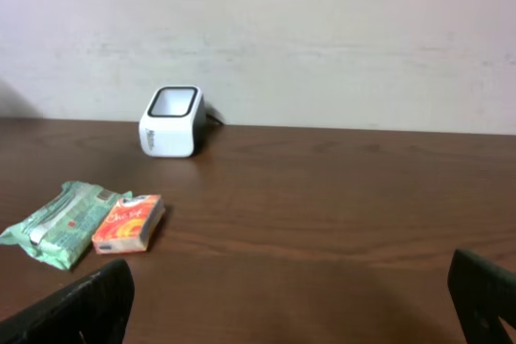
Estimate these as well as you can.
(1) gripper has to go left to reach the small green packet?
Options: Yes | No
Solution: Yes
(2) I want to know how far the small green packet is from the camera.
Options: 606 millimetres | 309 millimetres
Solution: 309 millimetres
